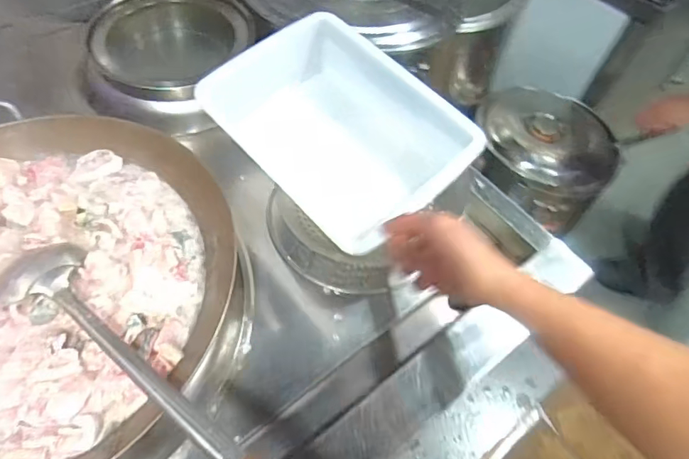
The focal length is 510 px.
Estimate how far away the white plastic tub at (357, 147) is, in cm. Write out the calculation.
Edges: (259, 42), (426, 207)
Actual size ≈ 36.5 cm
Size in pixels = √((426 − 259)² + (207 − 42)²) = 235 px
Depth = focal length × actual size ÷ size in pixels = 510 × 36.5 ÷ 235 = 79.2 cm
